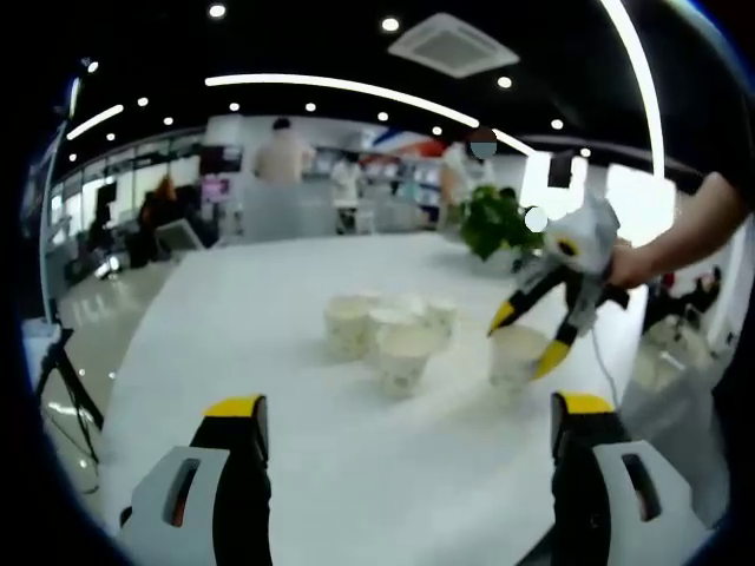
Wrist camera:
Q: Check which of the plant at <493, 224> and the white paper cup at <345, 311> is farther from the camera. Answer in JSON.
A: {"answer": "plant"}
